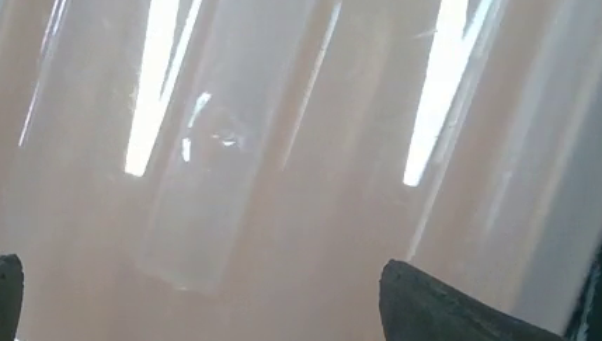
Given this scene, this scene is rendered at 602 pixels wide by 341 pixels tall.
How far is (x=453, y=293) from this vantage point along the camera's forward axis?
4.74 inches

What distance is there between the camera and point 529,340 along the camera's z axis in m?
0.098

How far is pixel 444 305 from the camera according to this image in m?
0.115

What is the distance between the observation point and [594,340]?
375mm
